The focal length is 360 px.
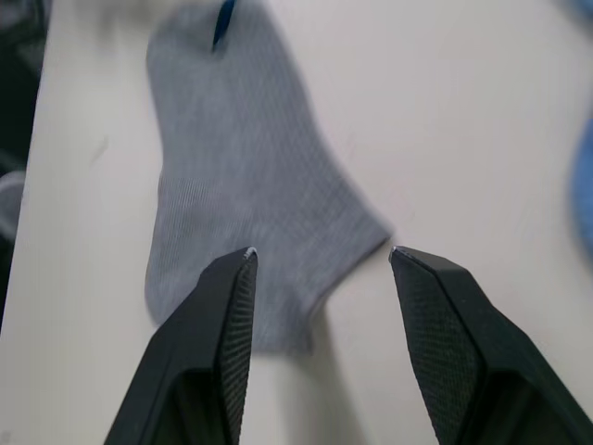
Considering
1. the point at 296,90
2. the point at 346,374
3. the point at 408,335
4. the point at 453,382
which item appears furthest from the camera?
the point at 296,90

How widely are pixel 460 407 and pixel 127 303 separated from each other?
12.5 centimetres

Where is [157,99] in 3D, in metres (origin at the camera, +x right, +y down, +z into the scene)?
(-0.074, -0.066, 0.191)

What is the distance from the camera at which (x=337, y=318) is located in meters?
0.125

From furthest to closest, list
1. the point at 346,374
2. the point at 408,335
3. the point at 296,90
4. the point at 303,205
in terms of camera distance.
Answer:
the point at 296,90 > the point at 303,205 > the point at 346,374 > the point at 408,335

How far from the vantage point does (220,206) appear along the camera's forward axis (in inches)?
5.90

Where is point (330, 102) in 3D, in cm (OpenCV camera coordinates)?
(1.6, -5.7, 16.9)

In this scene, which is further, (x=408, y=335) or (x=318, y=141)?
(x=318, y=141)

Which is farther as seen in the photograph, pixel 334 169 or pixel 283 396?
pixel 334 169

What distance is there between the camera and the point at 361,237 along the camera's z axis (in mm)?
134

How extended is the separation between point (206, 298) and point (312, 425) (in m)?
0.068

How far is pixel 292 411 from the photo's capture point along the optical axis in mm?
115

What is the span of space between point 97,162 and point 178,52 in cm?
7.6

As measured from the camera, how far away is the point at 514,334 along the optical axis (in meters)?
0.062

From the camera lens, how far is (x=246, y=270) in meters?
0.084

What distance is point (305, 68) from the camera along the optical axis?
0.594 ft

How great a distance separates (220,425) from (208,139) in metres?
0.132

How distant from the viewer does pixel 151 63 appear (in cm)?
20.4

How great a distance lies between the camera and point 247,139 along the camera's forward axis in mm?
163

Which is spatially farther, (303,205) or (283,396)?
(303,205)

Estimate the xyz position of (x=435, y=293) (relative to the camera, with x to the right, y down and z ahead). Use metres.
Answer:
(0.028, 0.014, 0.072)

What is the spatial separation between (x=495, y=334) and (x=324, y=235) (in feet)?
0.264
